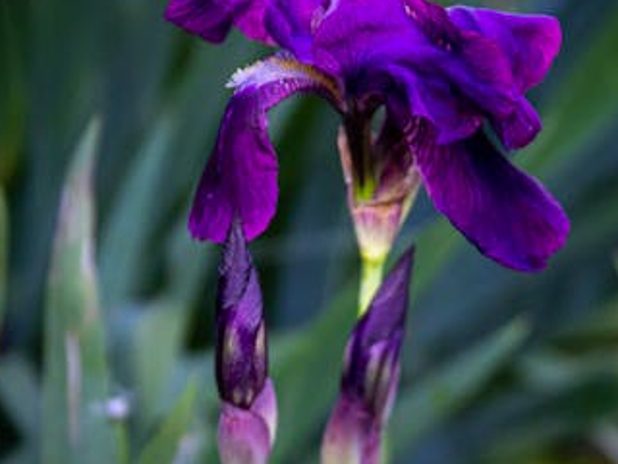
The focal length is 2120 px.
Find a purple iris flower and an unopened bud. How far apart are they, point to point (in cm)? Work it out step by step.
Purple iris flower: pixel (375, 91), depth ≈ 45.2 cm
Unopened bud: pixel (365, 397), depth ≈ 48.9 cm
Offset in the image plane ≈ 6.3 cm
Depth offset = 48.9 − 45.2 = 3.7 cm
Straight-line distance = √(offset in the image plane² + depth offset²) = √(6.3² + 3.7²) = 7.3 cm
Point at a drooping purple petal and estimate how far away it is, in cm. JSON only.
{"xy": [248, 151], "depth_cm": 46.0}
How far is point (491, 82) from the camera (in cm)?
44.7
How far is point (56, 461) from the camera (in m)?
0.594
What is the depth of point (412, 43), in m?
0.445
